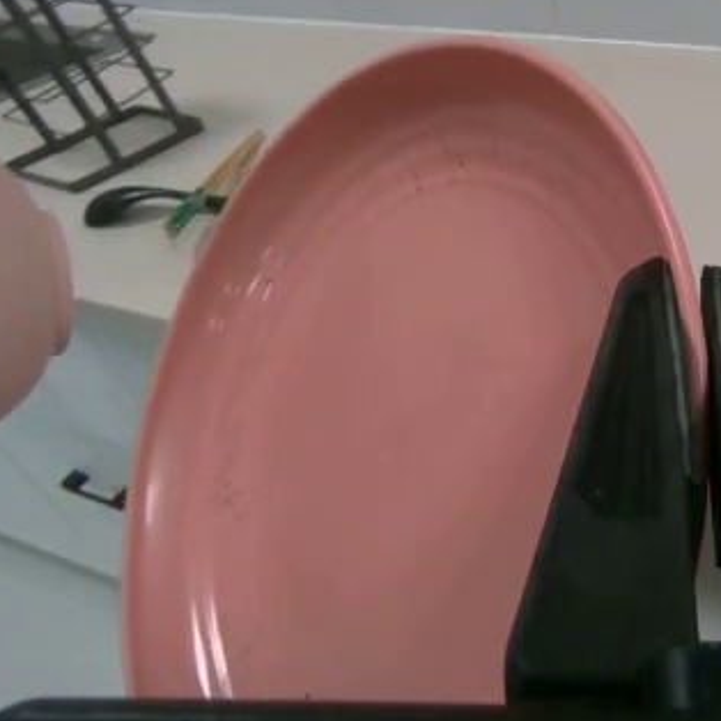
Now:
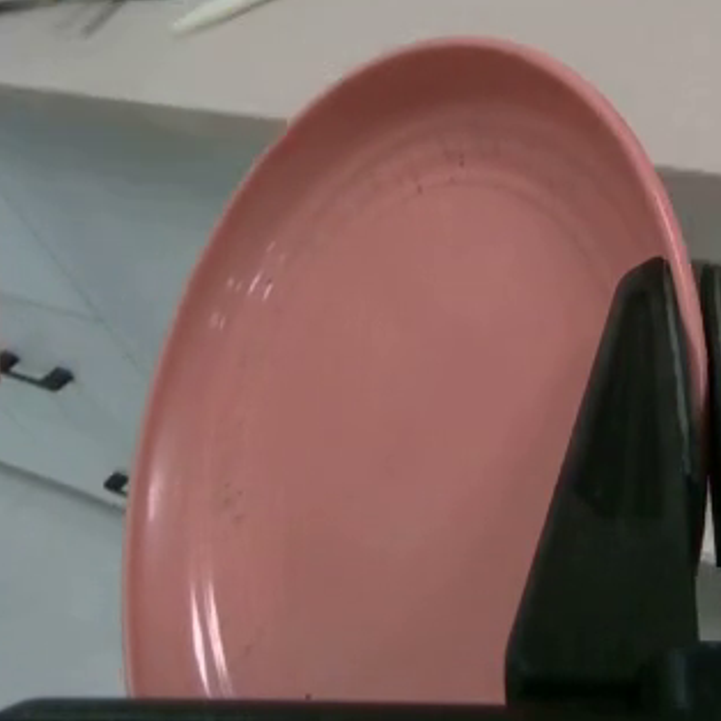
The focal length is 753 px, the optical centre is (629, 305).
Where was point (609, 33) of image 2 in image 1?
hidden
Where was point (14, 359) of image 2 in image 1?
[86, 478]
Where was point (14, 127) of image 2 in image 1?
[140, 333]
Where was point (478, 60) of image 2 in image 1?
on the gripper
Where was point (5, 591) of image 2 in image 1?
[41, 674]
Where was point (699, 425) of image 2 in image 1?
on the gripper
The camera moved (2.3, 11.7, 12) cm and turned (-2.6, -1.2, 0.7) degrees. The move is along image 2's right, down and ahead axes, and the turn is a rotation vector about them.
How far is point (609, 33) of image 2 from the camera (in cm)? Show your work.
Same point in image 1: hidden, so can't triangulate
Estimated depth ~ 43.7 cm
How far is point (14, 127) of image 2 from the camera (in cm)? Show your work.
Same point in image 1: (140, 333)
Lens distortion: small
Corrected for the turn = (140, 333) rotated by (2.6, 1.2, -0.7) degrees = (163, 304)
Parallax in y = 304 - 127 = 177 px
Pixels from centre = 304 - 305 = -1 px
Depth = (focal length * move down - pixels from centre * move ahead) / parallax = (753 * 11.7 - (-1) * 12) / 177 = (8810.1 - (-12)) / 177 = 8822.1 / 177 = 49.8 cm
